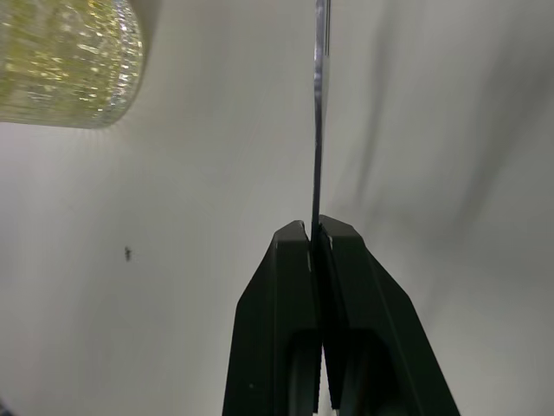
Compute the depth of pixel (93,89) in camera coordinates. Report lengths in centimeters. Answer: The camera is 15.5cm from pixel (93,89).
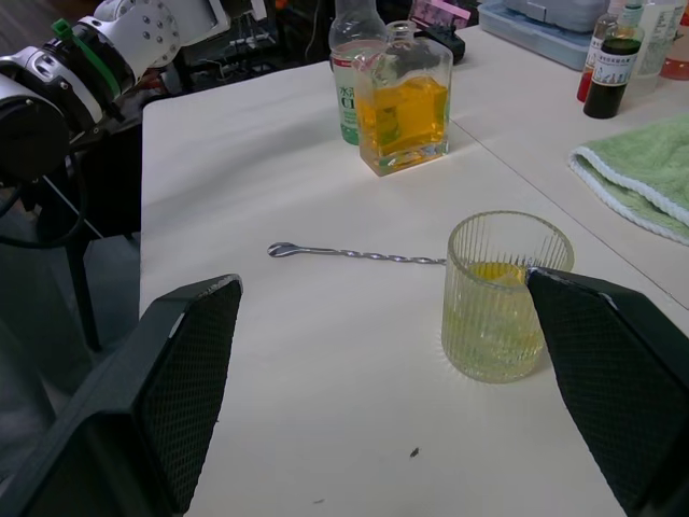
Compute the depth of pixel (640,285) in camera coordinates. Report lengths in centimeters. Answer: The camera is 33.2cm from pixel (640,285).
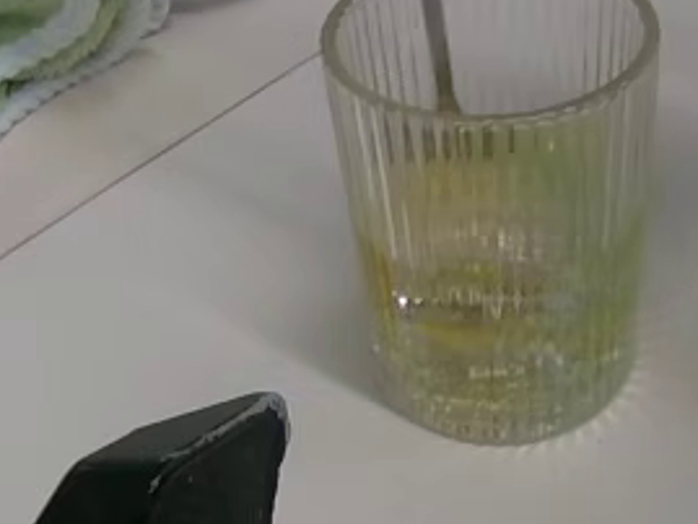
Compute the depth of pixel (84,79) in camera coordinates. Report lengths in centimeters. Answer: The camera is 39.0cm from pixel (84,79).
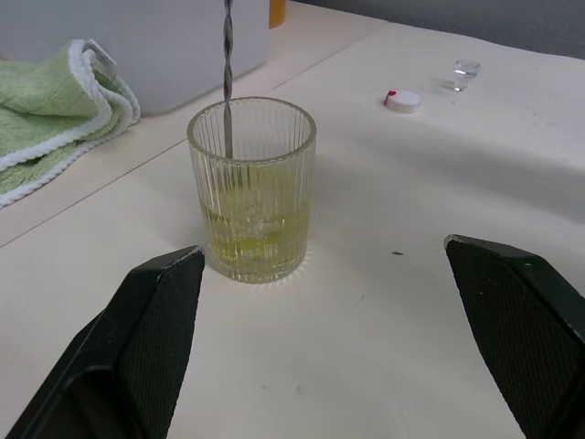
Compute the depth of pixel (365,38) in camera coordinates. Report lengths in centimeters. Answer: The camera is 57.4cm from pixel (365,38).
